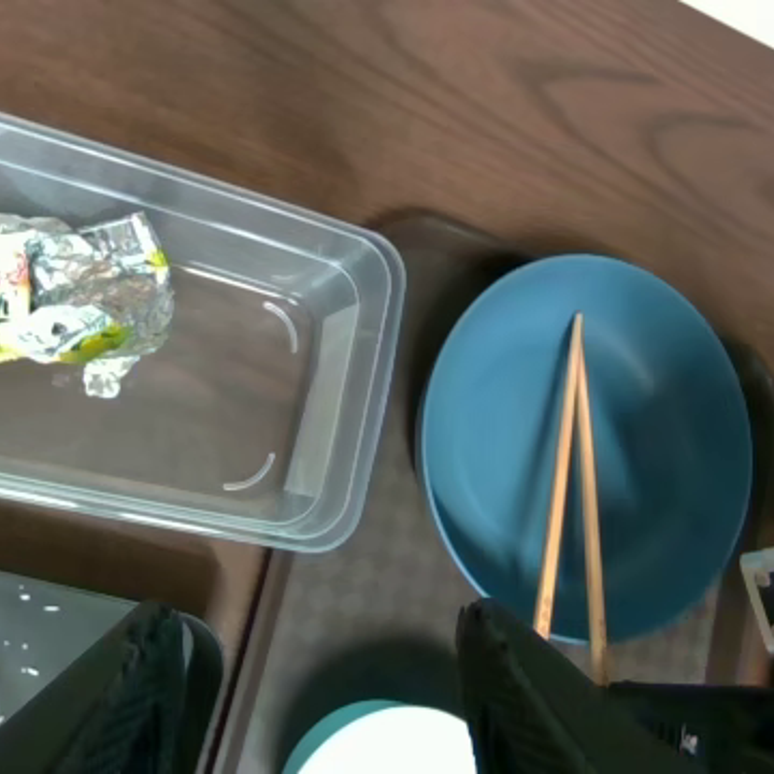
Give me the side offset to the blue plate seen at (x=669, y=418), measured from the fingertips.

right 21.0 cm

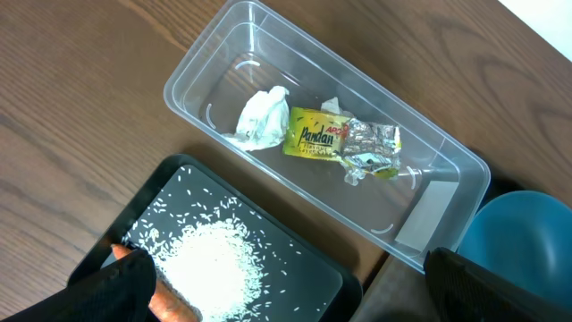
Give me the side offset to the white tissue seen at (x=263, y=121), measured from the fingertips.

left 2.8 cm

